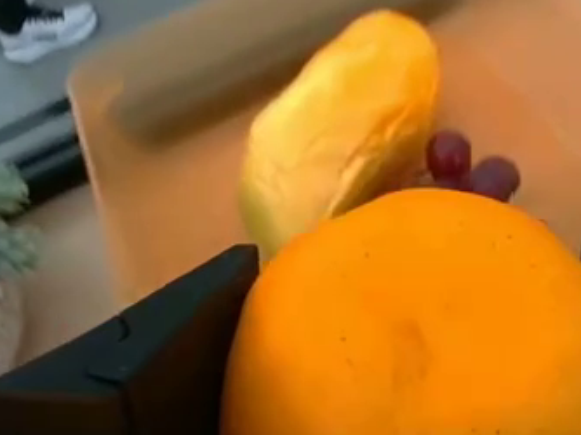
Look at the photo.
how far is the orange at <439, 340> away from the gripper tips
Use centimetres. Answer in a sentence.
The straight-line distance between the gripper tips and the orange at <439, 340> is 4 cm.
